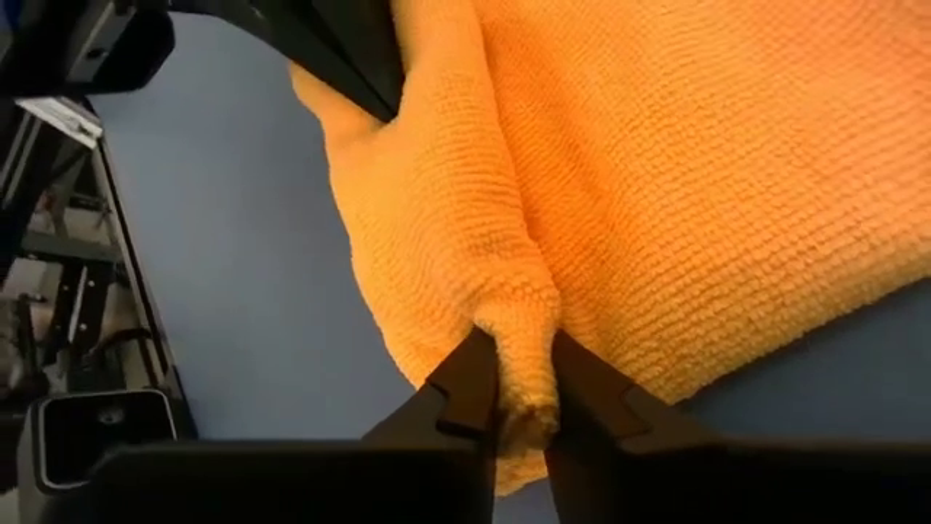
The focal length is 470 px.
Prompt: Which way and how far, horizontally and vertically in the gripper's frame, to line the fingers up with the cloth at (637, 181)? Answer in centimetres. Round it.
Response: right 3 centimetres / up 4 centimetres

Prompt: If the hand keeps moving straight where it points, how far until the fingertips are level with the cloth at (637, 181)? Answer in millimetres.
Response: 14 millimetres

